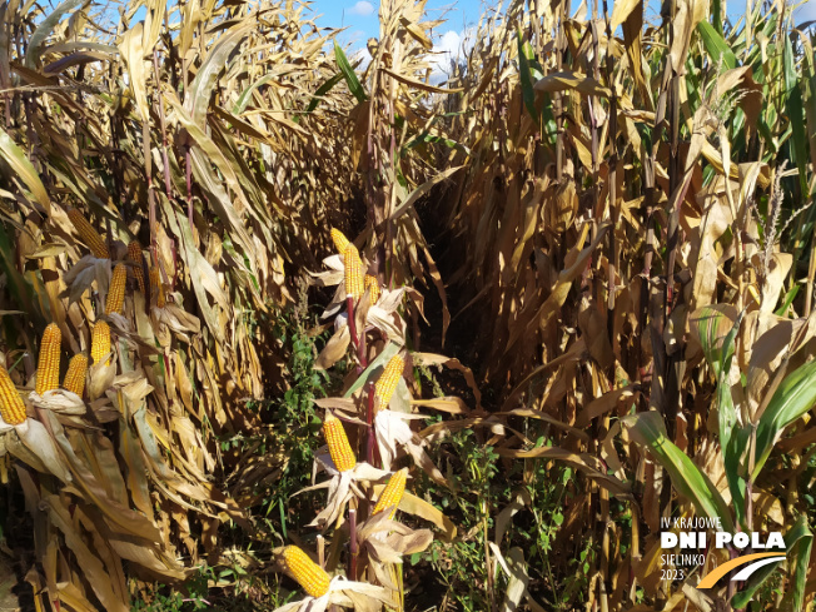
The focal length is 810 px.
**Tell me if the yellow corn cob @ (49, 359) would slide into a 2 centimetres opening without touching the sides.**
No.

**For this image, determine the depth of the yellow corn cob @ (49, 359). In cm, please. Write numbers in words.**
One hundred eighty-seven centimetres.

